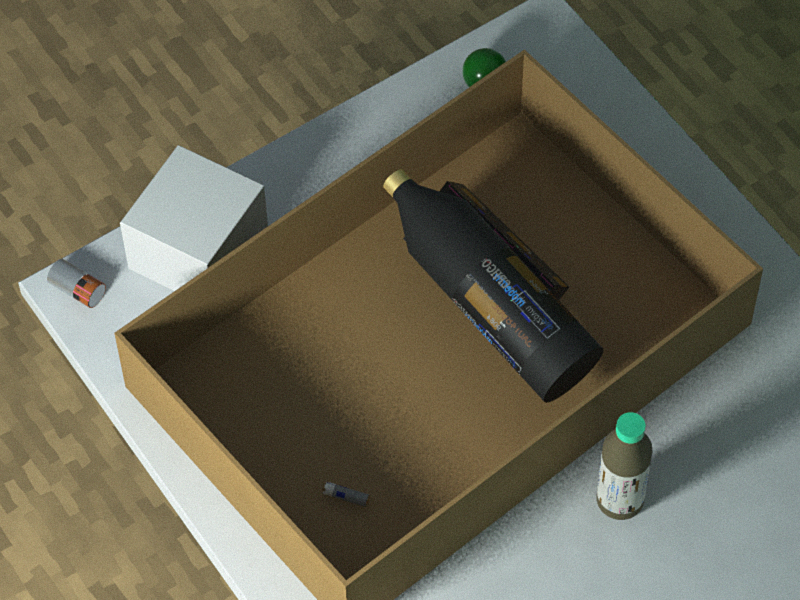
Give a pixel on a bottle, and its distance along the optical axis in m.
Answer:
[624,468], 2.640 m

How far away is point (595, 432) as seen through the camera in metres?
2.764

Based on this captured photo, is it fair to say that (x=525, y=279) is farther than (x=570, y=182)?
No

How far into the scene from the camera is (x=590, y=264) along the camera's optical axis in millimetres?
2912

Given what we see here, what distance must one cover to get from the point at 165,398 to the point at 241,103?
1.167 meters

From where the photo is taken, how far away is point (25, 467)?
348.5 cm

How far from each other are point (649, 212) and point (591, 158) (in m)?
0.100

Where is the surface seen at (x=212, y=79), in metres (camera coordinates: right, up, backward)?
(-0.288, 0.339, -3.836)

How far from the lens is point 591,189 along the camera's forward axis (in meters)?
2.968

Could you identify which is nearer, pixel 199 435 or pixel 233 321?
pixel 199 435

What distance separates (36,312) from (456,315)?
1.608 feet

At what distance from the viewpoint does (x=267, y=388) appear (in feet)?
9.281

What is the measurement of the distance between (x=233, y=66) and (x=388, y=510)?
50.19 inches

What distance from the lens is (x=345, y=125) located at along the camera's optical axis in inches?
119.03

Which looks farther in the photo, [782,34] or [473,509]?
[782,34]

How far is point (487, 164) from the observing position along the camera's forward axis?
2988 millimetres

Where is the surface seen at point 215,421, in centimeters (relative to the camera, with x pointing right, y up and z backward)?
(-20.8, -13.7, -280.7)

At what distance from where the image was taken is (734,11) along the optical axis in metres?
3.897
